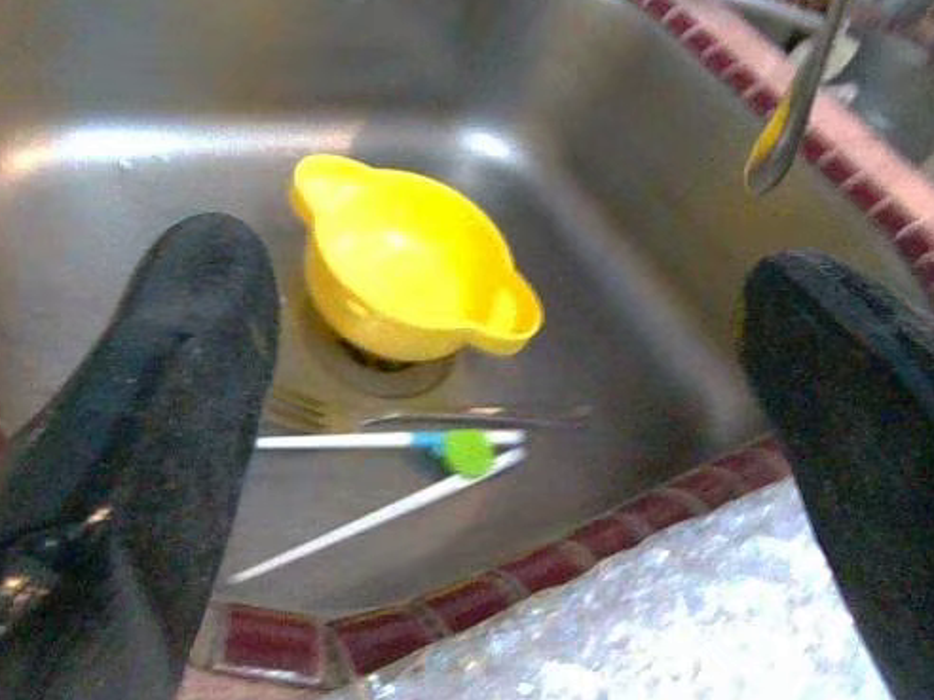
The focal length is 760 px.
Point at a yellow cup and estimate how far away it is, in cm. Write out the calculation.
Pixel: (410, 274)
Edge pixels: (309, 244), (536, 297)
Size in pixels = sqrt((536 - 309)**2 + (297 - 244)**2) = 233 px
Real size ~ 12.4 cm
Distance = focal length * real size / size in pixels = 760 * 12.4 / 233 = 40.4 cm
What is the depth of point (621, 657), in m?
0.13
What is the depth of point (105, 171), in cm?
40.5
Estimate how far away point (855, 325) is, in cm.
8.0
